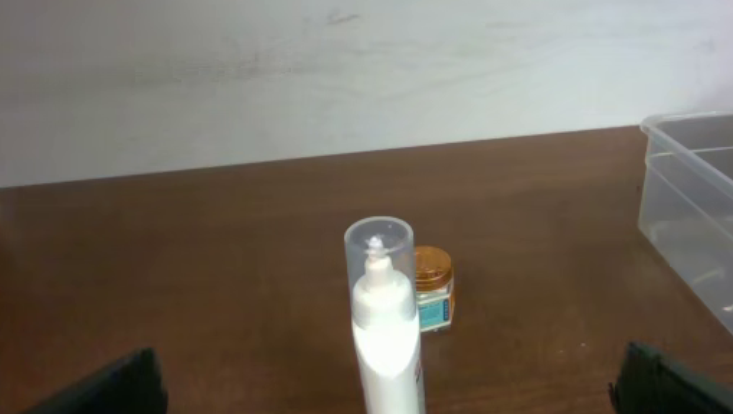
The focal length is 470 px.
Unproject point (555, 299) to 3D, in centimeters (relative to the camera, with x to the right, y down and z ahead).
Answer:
(14.3, 7.0, 34.7)

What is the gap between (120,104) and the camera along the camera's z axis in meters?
0.61

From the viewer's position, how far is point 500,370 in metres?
0.30

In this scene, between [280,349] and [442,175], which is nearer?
[280,349]

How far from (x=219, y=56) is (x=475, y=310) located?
43.4 cm

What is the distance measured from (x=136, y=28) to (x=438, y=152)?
1.290 ft

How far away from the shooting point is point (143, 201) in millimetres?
582

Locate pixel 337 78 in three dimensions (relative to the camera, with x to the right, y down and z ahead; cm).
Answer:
(-3.5, -16.1, 58.9)

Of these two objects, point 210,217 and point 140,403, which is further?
point 210,217

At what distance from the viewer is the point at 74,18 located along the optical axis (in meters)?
0.56

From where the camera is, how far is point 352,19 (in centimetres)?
55.3

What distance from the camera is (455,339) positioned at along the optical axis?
0.33 metres

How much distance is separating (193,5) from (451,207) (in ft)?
1.24

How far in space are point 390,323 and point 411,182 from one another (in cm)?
35.9

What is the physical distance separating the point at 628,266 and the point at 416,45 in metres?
0.35

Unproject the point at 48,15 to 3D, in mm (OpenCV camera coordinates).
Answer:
(-368, -222, 558)

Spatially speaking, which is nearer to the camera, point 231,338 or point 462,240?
point 231,338

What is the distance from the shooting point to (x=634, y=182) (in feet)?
1.58

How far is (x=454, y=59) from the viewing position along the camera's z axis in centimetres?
57.5

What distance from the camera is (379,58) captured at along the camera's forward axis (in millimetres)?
576

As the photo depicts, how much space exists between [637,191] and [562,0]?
244mm

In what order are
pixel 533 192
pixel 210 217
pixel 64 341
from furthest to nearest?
pixel 210 217
pixel 533 192
pixel 64 341

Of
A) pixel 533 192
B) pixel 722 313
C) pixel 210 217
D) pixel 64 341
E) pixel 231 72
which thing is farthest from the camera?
pixel 231 72
